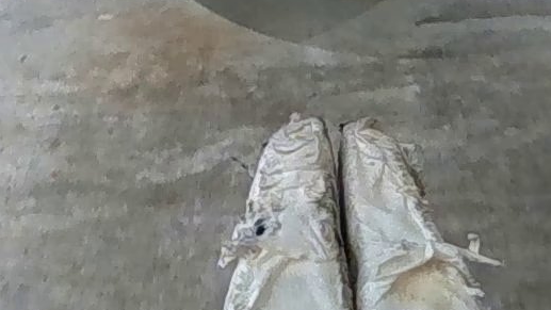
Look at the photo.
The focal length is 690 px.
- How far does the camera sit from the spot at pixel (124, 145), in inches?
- Approximately 40.4 in.
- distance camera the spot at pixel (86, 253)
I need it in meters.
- Somewhere near 0.892 m.
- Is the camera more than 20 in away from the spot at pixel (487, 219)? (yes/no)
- yes
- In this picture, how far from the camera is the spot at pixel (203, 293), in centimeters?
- That's 83.7 cm.
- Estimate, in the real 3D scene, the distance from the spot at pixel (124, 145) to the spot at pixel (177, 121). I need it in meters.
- Approximately 0.089 m.
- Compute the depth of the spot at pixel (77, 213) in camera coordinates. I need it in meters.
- Looks like 0.941 m.
